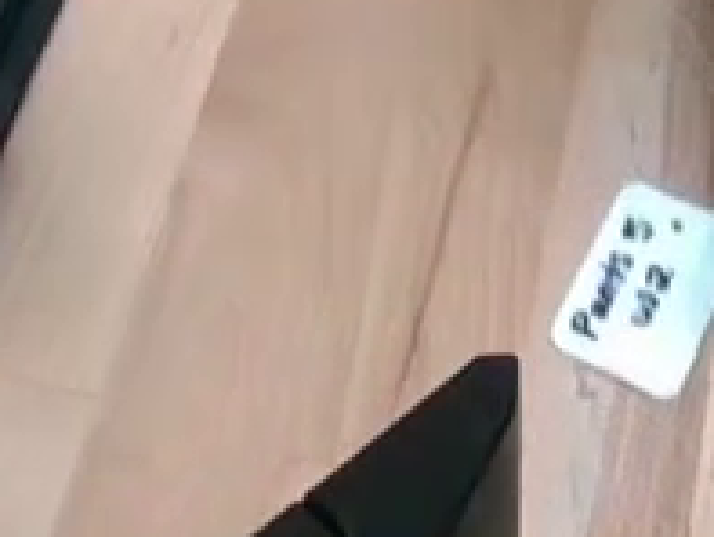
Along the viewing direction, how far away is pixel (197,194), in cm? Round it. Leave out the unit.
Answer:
30
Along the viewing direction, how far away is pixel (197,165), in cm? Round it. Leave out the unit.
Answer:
31
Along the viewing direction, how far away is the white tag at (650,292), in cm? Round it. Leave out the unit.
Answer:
29
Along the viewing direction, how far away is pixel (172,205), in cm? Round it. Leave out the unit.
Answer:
30
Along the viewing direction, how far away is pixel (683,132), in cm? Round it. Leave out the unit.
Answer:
30
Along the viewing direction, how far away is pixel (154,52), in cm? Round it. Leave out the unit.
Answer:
32
